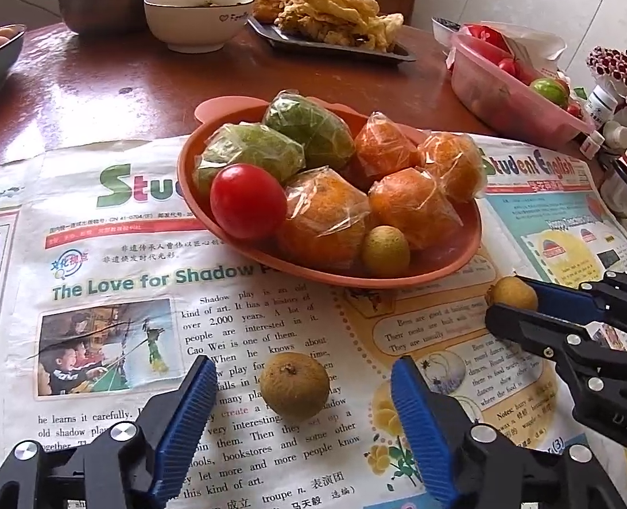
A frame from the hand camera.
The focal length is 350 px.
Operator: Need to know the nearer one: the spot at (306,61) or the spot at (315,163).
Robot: The spot at (315,163) is closer to the camera.
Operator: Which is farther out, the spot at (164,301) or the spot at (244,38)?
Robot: The spot at (244,38) sits farther back.
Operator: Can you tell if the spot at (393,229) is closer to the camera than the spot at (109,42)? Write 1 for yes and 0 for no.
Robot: 1
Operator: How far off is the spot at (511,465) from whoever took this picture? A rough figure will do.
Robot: I'd estimate 6 cm.
